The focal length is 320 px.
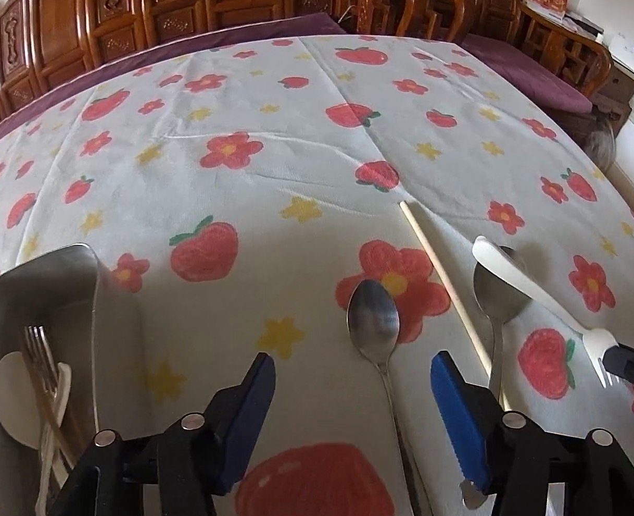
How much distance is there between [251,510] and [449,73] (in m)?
0.544

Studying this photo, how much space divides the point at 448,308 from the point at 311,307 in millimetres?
85

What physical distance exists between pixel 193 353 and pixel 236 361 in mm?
26

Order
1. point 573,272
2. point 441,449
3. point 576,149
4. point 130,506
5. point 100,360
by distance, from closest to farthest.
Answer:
point 130,506 < point 100,360 < point 441,449 < point 573,272 < point 576,149

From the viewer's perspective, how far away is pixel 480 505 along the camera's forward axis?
0.378 ft

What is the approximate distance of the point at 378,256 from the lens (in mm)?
205

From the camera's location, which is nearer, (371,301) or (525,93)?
(371,301)

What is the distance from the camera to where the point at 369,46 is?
0.442m

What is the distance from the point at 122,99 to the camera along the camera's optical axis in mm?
352

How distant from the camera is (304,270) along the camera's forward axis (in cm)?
19.8

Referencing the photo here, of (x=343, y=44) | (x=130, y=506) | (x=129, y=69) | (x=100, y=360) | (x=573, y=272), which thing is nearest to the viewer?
(x=130, y=506)

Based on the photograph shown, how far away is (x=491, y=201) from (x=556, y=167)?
14.4cm

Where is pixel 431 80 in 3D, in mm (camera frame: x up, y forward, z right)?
(249, 373, 150)

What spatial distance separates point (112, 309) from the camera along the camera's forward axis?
0.455 feet

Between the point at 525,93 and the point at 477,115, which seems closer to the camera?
the point at 477,115

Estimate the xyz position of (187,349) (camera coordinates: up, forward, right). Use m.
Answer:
(-0.051, 0.169, -0.076)

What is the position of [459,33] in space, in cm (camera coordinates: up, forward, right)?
(52.9, 55.3, 30.7)

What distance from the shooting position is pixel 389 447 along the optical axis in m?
0.140

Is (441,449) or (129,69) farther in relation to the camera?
(129,69)

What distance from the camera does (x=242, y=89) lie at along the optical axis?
13.21 inches

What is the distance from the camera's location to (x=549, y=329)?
0.174 metres

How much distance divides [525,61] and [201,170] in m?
1.187

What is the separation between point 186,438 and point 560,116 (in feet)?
3.724
